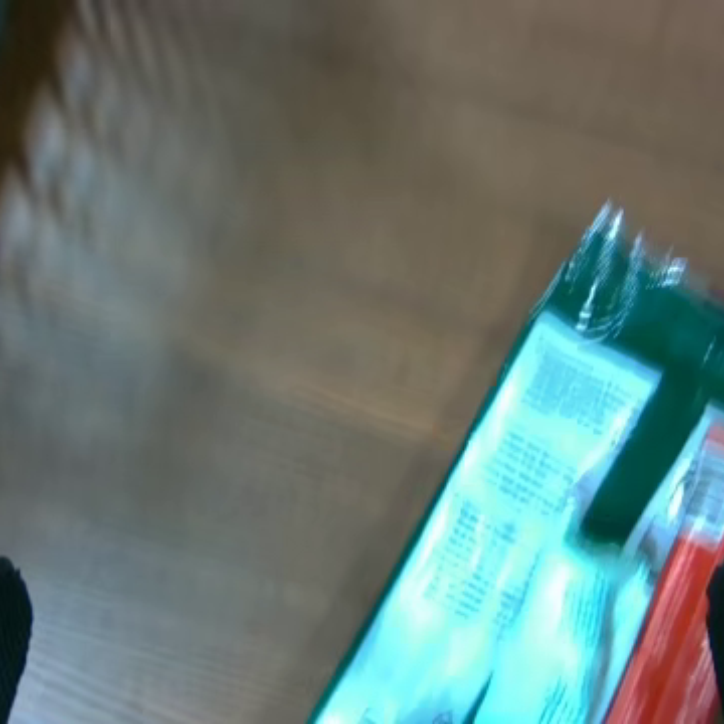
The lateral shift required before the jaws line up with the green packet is 10.0 cm to the right.
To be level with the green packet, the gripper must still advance 15.5 cm.
